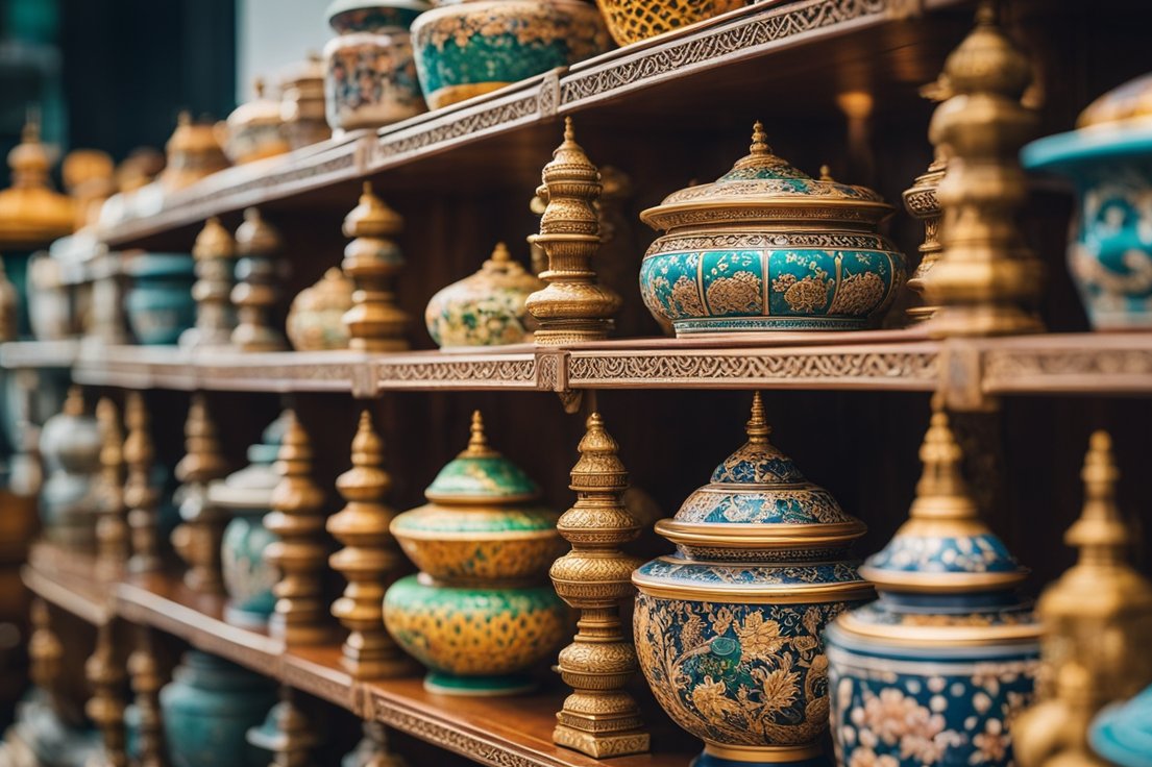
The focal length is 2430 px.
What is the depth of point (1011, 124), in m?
1.316
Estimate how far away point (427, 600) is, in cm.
187.0
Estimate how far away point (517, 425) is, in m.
2.057
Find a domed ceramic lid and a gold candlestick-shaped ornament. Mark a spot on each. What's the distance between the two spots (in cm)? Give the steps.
Domed ceramic lid: pixel (766, 197), depth ≈ 150.8 cm
Gold candlestick-shaped ornament: pixel (598, 604), depth ≈ 166.8 cm
Offset across the image ≈ 28.6 cm
Depth offset = 166.8 − 150.8 = 16.0 cm
Distance = √(offset across the image² + depth offset²) = √(28.6² + 16.0²) = 32.8 cm
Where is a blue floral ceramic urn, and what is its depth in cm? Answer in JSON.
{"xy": [751, 619], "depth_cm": 151.0}
